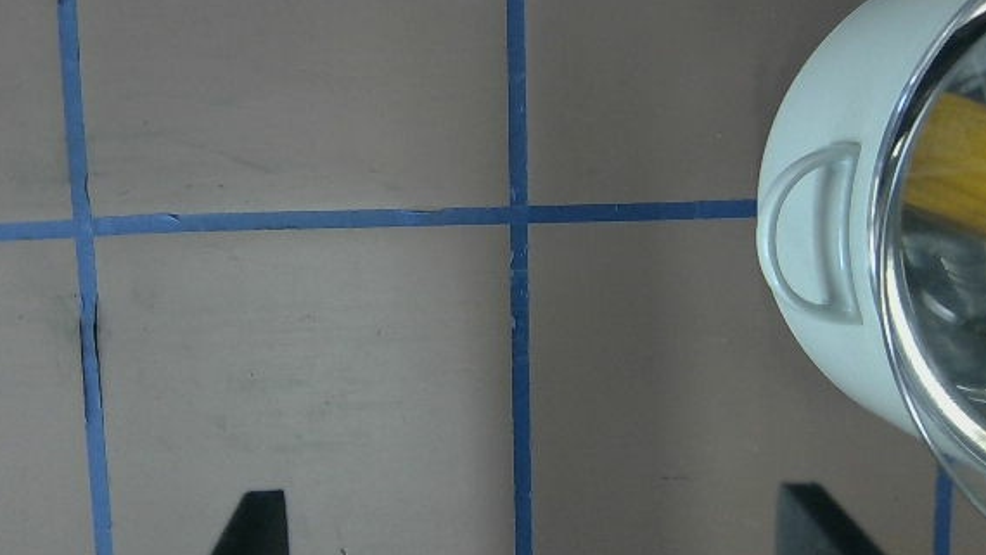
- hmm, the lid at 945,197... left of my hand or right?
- right
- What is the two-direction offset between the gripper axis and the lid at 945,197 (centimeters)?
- 20.0 centimeters right, 4.6 centimeters up
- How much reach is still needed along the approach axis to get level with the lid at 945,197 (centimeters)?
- 19.6 centimeters
